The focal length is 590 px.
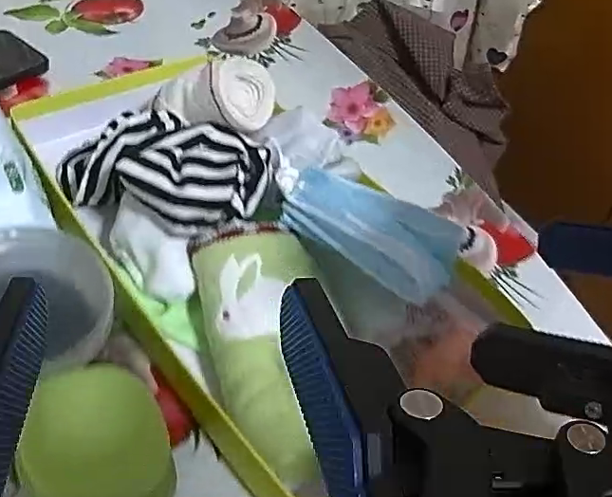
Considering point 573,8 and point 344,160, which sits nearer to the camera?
point 344,160

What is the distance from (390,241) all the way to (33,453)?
16.0 centimetres

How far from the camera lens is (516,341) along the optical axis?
0.146m

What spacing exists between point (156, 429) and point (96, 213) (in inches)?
6.72

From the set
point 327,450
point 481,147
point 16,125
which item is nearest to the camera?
point 327,450

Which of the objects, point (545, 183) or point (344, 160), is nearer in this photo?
point (344, 160)

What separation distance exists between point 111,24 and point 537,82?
80.4 centimetres

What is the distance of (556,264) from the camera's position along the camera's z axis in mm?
195

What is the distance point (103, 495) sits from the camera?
6.28 inches

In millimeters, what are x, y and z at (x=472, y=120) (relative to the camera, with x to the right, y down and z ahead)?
(213, -149, 700)

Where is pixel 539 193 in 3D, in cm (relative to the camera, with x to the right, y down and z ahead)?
(46.2, -8.9, 107.9)

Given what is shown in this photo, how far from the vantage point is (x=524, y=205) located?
1.122m

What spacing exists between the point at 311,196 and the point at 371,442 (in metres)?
0.193

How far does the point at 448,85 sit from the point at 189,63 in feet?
1.355

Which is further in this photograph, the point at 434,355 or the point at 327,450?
the point at 434,355

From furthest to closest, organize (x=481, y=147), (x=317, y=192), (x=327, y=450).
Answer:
(x=481, y=147) → (x=317, y=192) → (x=327, y=450)

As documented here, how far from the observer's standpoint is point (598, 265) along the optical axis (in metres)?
0.185

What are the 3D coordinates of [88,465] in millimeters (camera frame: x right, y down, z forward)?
(-62, 69, 164)

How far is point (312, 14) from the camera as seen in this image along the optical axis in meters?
0.830

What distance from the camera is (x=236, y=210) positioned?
25.2cm

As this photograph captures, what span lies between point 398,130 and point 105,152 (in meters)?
0.213

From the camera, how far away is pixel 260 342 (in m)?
0.242

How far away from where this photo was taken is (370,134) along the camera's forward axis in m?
0.408
